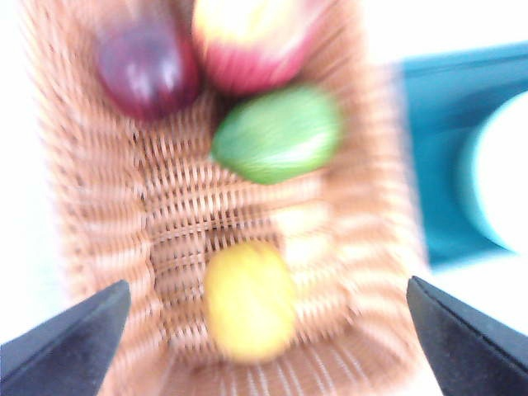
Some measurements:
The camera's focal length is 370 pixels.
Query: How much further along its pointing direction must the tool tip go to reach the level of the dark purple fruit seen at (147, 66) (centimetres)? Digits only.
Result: 11.4
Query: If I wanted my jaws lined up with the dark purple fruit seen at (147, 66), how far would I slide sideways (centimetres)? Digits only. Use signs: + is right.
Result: -6.9
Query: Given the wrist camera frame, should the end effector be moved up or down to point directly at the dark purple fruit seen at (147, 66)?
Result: up
